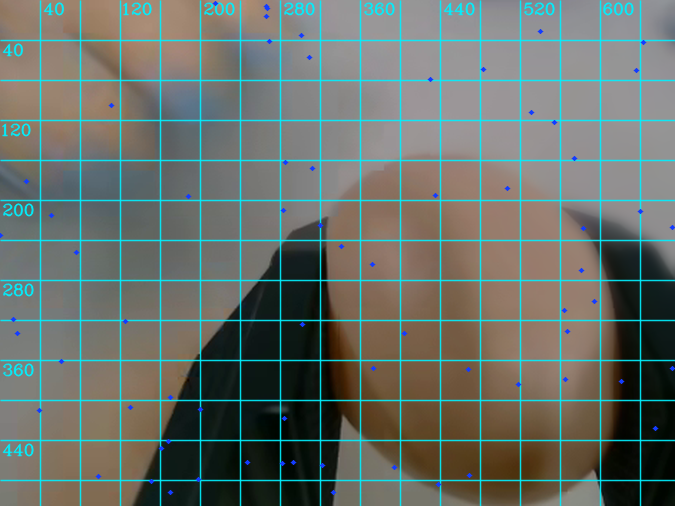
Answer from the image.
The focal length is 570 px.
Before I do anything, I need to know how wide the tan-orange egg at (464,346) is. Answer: ~0.034 meters
